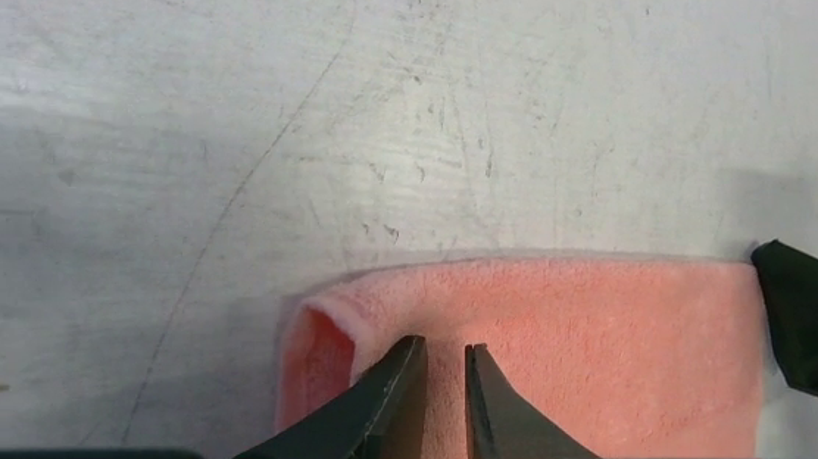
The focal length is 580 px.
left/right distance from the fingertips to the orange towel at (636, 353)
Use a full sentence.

The left-right offset of the orange towel at (636, 353) with respect to the end effector is 7.3 cm right.

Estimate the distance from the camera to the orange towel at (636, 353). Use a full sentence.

The camera sees the orange towel at (636, 353) at a depth of 22.7 cm.

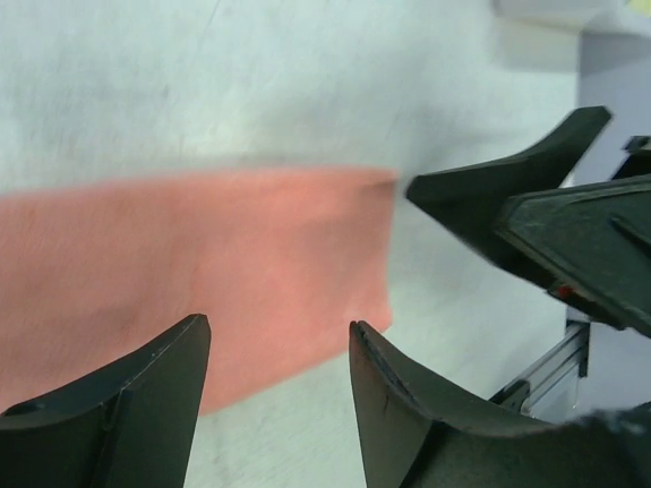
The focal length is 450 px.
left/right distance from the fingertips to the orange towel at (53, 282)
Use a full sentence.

The left-right offset of the orange towel at (53, 282) with respect to the end effector is 10.2 cm left.

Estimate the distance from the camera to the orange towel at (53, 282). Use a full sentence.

The camera sees the orange towel at (53, 282) at a depth of 19.7 cm.

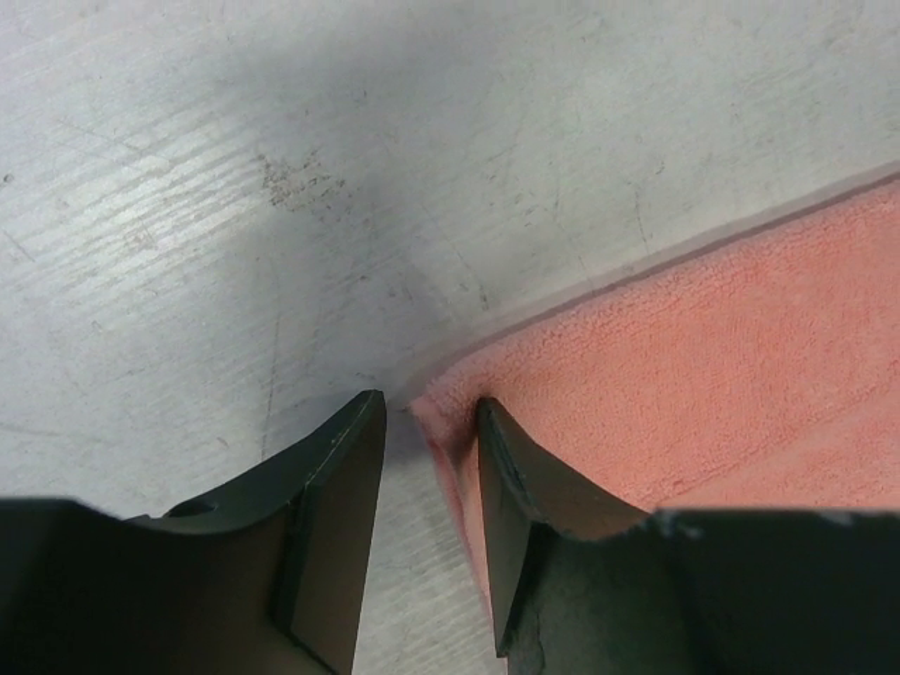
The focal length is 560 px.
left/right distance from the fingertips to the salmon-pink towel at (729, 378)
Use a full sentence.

The left-right offset of the salmon-pink towel at (729, 378) with respect to the end effector is 9.7 cm right.

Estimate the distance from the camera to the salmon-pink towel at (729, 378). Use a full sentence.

The camera sees the salmon-pink towel at (729, 378) at a depth of 18.0 cm.

